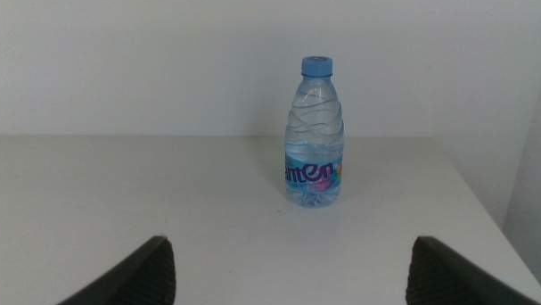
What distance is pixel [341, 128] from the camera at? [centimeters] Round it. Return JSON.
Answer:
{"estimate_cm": 44}
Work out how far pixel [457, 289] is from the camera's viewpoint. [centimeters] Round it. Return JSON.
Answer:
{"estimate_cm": 9}
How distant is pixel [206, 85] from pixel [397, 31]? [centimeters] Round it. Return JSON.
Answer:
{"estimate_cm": 29}
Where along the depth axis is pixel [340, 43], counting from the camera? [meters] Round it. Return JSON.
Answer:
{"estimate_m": 0.58}
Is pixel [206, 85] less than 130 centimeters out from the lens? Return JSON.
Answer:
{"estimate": true}
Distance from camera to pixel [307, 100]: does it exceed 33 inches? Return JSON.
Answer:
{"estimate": false}
